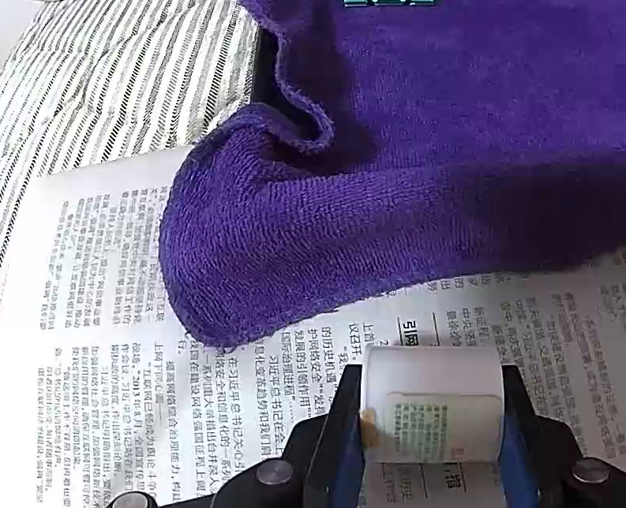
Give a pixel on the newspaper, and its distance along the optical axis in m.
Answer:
(138, 341), 0.145 m

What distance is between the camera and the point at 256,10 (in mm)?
159

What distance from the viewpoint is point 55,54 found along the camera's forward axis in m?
0.25

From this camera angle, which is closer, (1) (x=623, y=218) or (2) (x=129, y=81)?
(1) (x=623, y=218)

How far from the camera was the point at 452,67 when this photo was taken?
17.4 centimetres

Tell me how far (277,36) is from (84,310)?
11.0 cm

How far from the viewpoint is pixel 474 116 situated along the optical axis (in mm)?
159

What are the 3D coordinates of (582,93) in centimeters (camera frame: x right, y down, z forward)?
(10.0, -6.3, 15.7)

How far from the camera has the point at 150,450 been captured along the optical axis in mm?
128

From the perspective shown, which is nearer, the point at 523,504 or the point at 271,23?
the point at 523,504

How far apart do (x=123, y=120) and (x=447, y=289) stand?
0.16 metres

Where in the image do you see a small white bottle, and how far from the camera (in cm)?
(432,404), 9.4 cm

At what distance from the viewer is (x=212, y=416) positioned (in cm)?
13.0

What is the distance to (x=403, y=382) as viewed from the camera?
3.81 inches

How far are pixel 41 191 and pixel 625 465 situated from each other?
0.23 meters

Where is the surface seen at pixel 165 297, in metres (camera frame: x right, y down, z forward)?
(-0.048, 0.014, 0.151)

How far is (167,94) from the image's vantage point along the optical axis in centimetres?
20.6

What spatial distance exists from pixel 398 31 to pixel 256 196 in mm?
121

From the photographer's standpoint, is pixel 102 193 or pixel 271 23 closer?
pixel 271 23
